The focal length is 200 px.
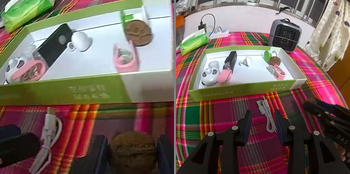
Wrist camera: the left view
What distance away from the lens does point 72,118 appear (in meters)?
0.188

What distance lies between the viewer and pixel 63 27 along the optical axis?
0.277 m

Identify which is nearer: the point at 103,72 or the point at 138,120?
the point at 138,120

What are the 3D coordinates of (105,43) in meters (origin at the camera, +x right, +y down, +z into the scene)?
(0.023, -0.055, 0.252)

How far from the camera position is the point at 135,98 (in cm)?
16.2

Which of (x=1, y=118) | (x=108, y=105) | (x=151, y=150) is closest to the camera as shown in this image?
(x=151, y=150)

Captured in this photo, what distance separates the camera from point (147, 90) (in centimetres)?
15.1

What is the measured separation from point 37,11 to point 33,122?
317mm

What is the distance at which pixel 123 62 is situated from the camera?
190 mm

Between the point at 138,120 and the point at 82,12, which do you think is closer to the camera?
the point at 138,120

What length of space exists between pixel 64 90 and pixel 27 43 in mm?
190

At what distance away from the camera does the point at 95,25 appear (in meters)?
0.289

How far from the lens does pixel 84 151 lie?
158mm

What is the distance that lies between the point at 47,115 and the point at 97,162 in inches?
3.72

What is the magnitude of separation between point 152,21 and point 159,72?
0.461ft

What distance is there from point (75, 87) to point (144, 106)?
0.060 m

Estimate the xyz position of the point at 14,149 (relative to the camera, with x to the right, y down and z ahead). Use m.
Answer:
(-0.053, 0.043, 0.133)

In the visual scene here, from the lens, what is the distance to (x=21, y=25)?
46.2cm

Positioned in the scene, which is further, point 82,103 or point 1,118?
point 1,118

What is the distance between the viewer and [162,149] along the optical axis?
0.315 feet

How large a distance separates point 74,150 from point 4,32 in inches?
17.62

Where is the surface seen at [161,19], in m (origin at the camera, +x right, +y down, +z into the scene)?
(0.093, -0.089, 0.242)

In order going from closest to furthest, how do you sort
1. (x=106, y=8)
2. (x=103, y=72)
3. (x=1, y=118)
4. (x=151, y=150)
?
(x=151, y=150) < (x=103, y=72) < (x=1, y=118) < (x=106, y=8)
